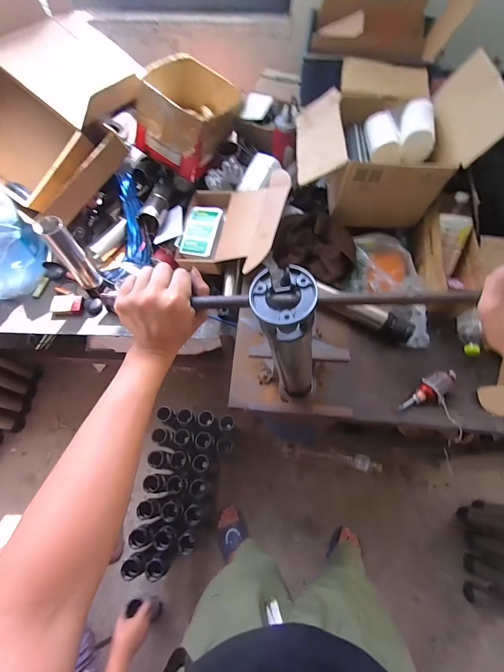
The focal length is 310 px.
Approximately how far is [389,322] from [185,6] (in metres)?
1.415

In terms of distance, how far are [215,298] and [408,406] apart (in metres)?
0.613

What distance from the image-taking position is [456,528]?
132.2cm

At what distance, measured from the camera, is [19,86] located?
1011 millimetres

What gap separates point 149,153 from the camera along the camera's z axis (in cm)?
104.7

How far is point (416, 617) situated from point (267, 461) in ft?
2.556

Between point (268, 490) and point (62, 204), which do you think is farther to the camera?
point (268, 490)

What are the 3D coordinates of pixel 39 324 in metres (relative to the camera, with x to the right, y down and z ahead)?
(-0.679, -0.036, 0.994)

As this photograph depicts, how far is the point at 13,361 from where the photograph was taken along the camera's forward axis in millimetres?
1370

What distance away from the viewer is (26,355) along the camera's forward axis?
142.3cm

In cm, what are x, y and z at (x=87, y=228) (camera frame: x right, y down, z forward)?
(-57.4, -37.6, 108.2)

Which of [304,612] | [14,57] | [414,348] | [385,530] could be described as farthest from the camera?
[385,530]

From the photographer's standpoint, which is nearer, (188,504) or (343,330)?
(343,330)

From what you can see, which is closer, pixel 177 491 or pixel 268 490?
pixel 177 491

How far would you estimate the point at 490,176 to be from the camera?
810 mm

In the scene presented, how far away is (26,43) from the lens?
96.3 centimetres

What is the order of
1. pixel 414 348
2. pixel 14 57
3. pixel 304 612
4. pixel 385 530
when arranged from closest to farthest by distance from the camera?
pixel 304 612 < pixel 414 348 < pixel 14 57 < pixel 385 530

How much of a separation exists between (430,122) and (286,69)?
71.4cm

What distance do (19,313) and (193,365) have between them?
727 mm

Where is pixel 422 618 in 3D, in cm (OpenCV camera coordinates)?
(65.7, 109.2, 120.0)

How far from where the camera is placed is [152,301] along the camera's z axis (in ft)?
1.135

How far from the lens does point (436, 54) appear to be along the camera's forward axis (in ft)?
2.945

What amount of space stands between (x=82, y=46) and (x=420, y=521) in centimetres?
215.8
